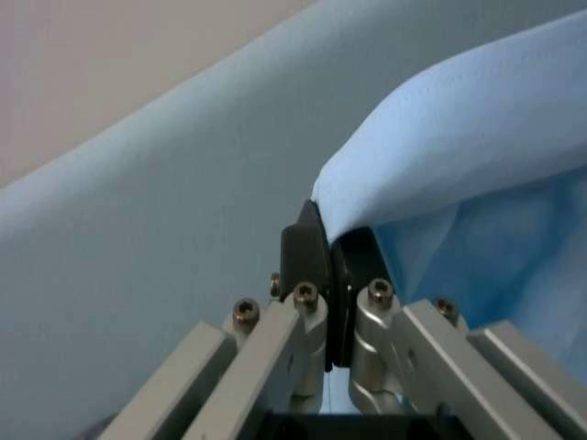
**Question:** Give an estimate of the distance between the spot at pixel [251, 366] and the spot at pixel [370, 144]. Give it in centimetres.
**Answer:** Roughly 8.1 centimetres.

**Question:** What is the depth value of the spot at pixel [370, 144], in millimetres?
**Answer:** Roughly 119 millimetres.

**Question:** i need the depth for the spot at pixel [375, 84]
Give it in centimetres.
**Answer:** Roughly 43.5 centimetres.

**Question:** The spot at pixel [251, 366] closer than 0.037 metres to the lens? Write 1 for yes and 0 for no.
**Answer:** 0

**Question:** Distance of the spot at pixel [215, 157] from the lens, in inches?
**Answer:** Roughly 17.7 inches.

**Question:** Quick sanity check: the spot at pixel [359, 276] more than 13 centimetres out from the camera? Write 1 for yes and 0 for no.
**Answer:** 0

